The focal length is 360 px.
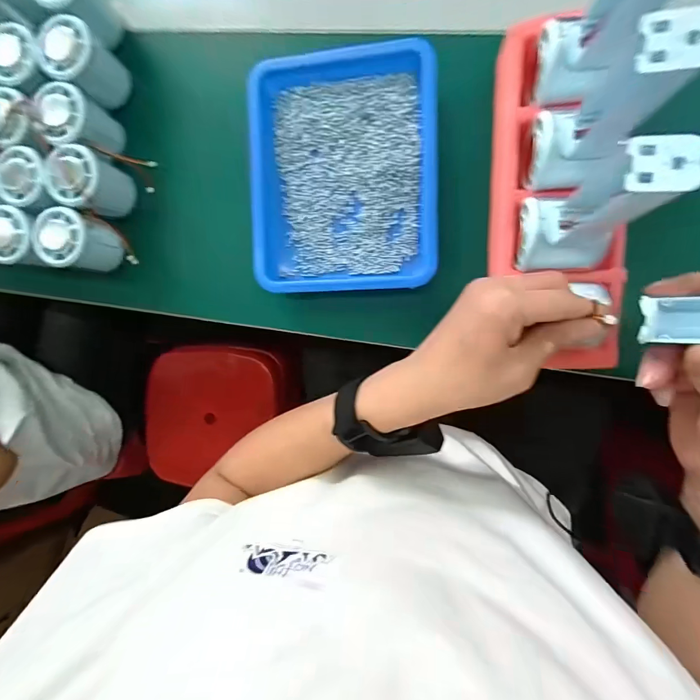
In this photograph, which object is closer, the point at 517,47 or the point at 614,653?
the point at 614,653

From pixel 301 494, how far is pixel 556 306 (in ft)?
0.76

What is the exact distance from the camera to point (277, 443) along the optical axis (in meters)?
0.34

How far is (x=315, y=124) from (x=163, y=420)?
1.959ft

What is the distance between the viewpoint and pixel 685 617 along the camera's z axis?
0.885ft

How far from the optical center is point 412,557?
0.733 ft

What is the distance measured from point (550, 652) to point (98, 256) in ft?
1.57

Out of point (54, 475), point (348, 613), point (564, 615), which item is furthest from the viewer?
point (54, 475)

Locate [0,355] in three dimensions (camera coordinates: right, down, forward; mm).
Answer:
(-584, 9, 601)

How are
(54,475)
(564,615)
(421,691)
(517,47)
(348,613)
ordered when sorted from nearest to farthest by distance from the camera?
(421,691) → (348,613) → (564,615) → (517,47) → (54,475)

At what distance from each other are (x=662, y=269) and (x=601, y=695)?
38.0 cm

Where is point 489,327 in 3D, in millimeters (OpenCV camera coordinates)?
(85, -14, 220)

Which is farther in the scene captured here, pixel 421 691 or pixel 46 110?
pixel 46 110

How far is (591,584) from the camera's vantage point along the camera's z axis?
238 millimetres

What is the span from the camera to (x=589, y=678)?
0.17 metres

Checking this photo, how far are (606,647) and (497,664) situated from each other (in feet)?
0.25

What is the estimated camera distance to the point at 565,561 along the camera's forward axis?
250 mm

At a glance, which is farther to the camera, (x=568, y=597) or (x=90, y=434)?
(x=90, y=434)

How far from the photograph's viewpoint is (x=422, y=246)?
0.34 metres

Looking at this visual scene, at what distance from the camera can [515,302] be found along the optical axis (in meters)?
0.21

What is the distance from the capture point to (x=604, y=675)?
17.7 centimetres

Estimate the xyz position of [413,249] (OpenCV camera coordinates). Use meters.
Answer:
(0.061, -0.098, 0.349)
